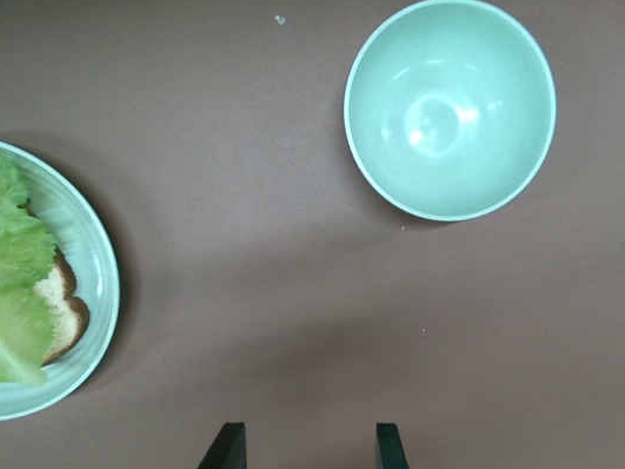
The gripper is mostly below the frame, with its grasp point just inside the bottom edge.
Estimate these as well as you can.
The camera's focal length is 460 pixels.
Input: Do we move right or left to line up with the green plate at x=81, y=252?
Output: left
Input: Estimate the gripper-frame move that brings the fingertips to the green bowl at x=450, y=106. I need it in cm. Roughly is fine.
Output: right by 9 centimeters / up by 17 centimeters / forward by 18 centimeters
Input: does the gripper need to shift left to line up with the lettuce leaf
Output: yes
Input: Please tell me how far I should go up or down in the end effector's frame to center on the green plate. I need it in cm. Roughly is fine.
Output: up by 6 centimeters
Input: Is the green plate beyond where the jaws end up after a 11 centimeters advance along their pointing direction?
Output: yes
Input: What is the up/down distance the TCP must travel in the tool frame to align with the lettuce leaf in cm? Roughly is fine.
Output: up by 6 centimeters
